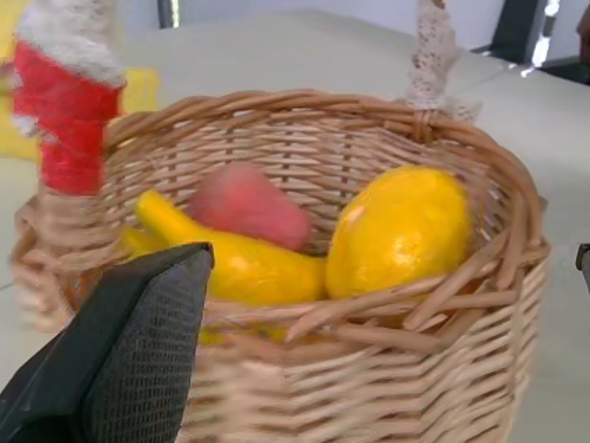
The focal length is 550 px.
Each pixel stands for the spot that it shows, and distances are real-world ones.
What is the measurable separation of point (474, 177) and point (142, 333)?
204mm

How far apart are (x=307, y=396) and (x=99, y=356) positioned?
0.303 feet

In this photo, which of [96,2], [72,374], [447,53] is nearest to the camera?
[72,374]

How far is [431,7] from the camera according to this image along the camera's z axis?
0.804 feet

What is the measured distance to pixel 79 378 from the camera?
2.50 inches

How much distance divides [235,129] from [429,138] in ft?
0.344

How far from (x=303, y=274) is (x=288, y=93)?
114 millimetres

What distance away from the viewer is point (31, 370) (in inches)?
2.65

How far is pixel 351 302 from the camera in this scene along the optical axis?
0.467 ft

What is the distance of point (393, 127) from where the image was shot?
0.282m

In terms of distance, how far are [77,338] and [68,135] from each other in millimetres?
91

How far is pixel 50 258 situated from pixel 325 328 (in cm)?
8.1

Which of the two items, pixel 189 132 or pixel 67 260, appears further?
pixel 189 132

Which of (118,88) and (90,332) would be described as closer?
(90,332)

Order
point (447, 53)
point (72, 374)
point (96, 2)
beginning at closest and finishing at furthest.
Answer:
point (72, 374) → point (96, 2) → point (447, 53)

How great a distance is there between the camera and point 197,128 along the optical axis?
0.292m

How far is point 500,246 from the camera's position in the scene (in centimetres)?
17.1

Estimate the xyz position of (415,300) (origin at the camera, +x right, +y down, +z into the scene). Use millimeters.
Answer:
(33, 22, 148)

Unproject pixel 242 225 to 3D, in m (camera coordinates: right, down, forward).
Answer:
(-0.024, 0.002, 0.261)

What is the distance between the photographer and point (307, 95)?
0.300 m

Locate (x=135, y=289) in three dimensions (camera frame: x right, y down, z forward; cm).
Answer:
(-2.2, 0.9, 7.7)

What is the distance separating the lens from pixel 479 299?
15.2 centimetres

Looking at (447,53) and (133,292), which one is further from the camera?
(447,53)
